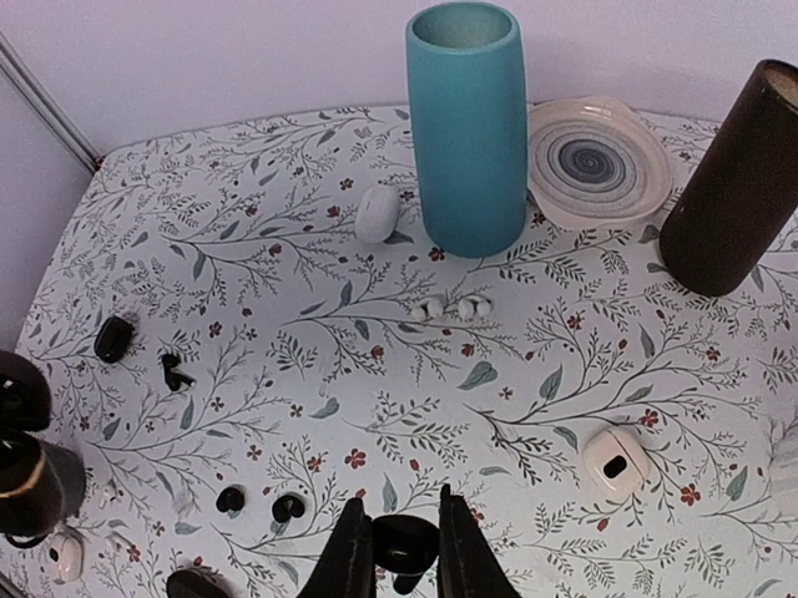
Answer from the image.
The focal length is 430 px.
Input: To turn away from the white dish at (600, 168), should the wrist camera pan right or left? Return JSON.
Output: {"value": "left"}
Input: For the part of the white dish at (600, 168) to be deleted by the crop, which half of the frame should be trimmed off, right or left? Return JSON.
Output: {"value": "right"}
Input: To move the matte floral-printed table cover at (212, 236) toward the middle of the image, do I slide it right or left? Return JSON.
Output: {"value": "right"}
